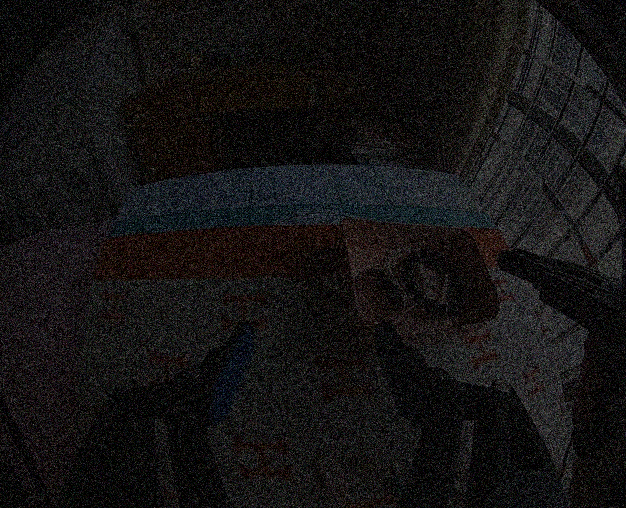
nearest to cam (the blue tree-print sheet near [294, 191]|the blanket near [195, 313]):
The blanket.
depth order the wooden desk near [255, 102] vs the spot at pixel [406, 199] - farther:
The wooden desk near [255, 102].
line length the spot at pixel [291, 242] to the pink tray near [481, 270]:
23.9 cm.
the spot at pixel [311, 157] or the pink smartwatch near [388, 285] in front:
The pink smartwatch near [388, 285].
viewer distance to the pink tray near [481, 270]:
24.1 cm.
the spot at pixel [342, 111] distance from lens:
84.2 cm.
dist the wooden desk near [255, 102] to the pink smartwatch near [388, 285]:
90.4 cm.
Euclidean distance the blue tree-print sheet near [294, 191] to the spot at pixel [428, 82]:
78.0 cm.
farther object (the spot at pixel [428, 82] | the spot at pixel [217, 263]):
The spot at pixel [428, 82].
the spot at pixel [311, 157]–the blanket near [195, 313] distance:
98.6 cm.
